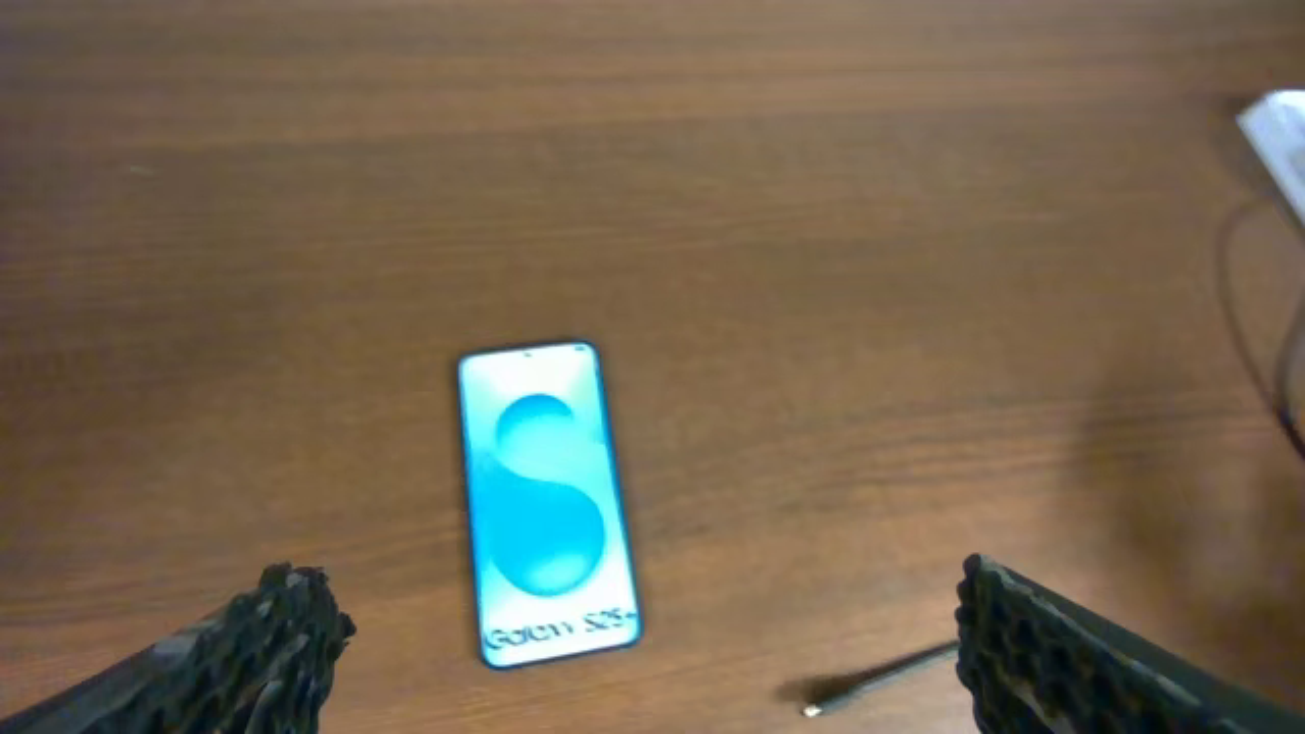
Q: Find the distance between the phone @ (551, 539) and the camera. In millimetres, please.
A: Around 322 millimetres.
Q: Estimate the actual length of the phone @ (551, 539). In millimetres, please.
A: Around 155 millimetres.
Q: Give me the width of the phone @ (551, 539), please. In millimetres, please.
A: Around 74 millimetres.
